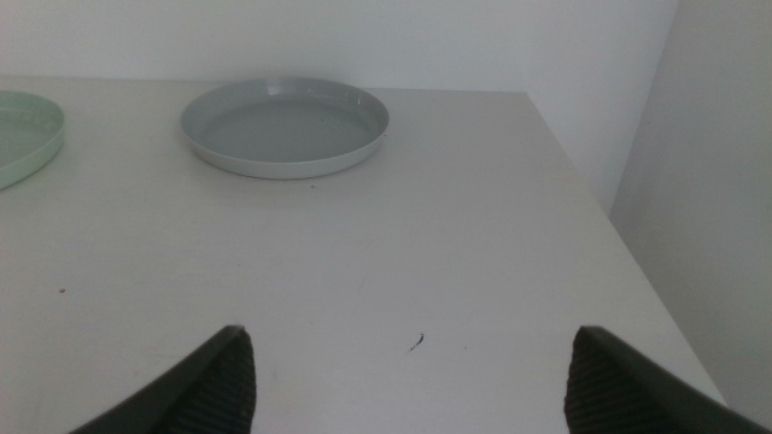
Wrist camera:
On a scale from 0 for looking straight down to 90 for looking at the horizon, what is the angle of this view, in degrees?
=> about 55 deg
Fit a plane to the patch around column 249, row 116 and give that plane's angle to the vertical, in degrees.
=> about 89 deg
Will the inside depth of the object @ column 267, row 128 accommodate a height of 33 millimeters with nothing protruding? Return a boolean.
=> false
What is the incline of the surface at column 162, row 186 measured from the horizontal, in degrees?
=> about 0 deg
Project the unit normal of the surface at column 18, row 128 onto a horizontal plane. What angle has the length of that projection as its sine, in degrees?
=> about 0 deg
